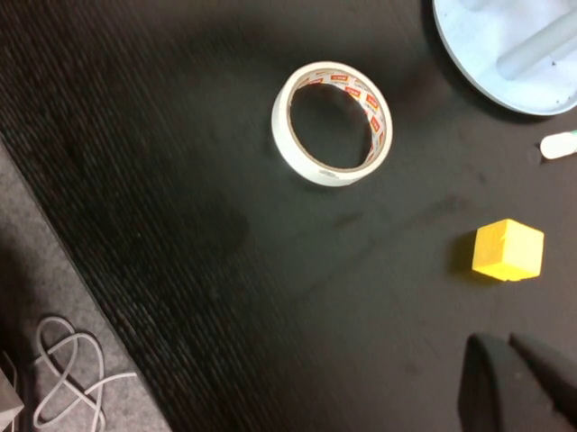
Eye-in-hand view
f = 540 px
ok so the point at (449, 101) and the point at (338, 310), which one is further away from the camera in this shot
the point at (449, 101)
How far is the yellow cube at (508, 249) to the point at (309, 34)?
8.9 inches
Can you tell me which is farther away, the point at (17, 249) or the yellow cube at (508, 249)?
the point at (17, 249)
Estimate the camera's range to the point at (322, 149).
16.2 inches
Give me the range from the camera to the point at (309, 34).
16.9 inches
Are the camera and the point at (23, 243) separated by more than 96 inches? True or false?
false
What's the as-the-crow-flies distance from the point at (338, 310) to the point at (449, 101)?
8.4 inches
